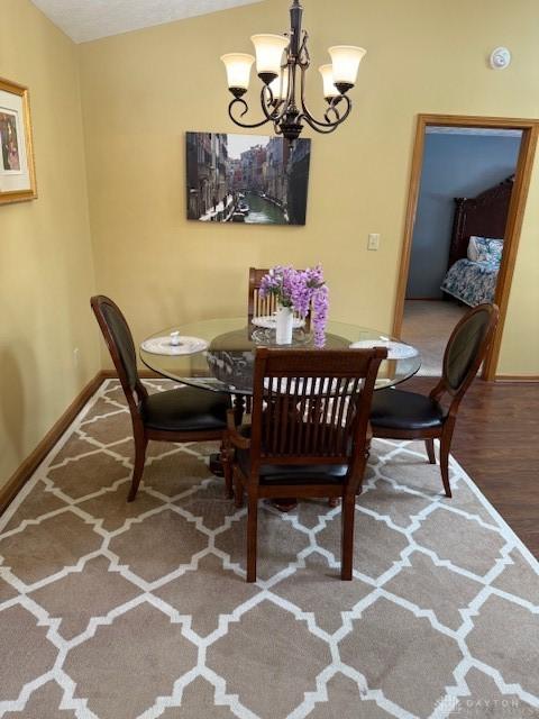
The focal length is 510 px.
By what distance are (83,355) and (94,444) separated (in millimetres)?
872

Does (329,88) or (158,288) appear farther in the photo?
(158,288)

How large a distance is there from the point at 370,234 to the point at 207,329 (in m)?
1.67

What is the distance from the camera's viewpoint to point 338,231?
3844 mm

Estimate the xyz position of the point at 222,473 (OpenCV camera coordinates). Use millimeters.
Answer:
(-252, 616, 2746)

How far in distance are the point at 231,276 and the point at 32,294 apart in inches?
61.2

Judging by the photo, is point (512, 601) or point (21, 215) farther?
point (21, 215)

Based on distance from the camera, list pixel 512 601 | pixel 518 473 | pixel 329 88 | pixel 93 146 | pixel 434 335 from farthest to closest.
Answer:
pixel 434 335 > pixel 93 146 > pixel 518 473 > pixel 329 88 > pixel 512 601

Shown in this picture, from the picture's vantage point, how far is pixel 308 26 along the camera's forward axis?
342 centimetres

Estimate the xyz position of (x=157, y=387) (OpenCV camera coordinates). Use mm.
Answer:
(-859, 212, 3908)

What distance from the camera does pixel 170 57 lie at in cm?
343

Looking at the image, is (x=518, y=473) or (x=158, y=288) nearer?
(x=518, y=473)

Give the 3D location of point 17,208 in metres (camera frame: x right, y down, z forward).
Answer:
(-1.27, -0.76, 2.55)

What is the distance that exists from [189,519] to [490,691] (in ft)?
4.44

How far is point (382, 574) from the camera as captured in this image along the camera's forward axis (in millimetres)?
2072

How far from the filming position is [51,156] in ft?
9.85

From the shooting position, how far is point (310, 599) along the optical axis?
1.93 m

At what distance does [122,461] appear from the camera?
285 centimetres

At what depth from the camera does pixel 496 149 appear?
24.1 ft

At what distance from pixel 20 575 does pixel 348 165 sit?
3.24 meters

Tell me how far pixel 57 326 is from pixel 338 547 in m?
2.12

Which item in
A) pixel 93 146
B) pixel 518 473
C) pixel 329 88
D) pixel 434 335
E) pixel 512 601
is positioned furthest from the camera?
pixel 434 335

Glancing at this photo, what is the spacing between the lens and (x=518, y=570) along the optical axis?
83.4 inches
